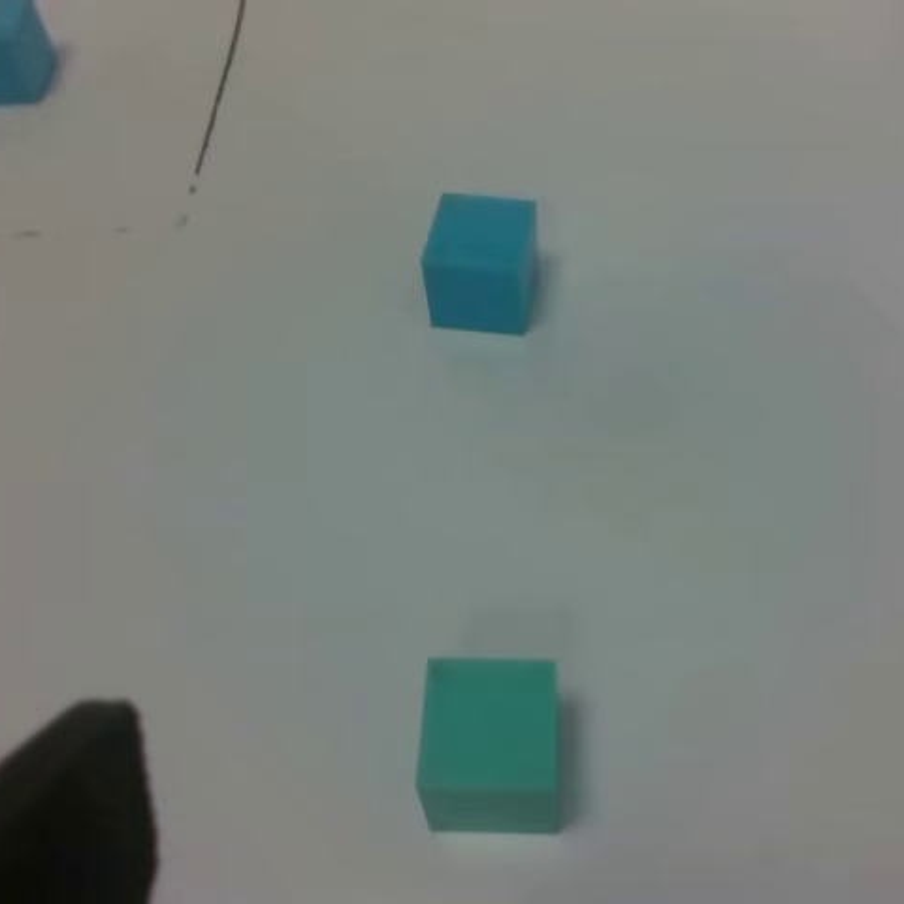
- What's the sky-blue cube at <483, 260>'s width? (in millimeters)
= 43
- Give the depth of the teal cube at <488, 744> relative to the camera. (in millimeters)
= 313
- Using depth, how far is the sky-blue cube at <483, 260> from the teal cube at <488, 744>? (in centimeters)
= 18.9
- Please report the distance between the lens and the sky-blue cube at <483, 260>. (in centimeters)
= 42.6
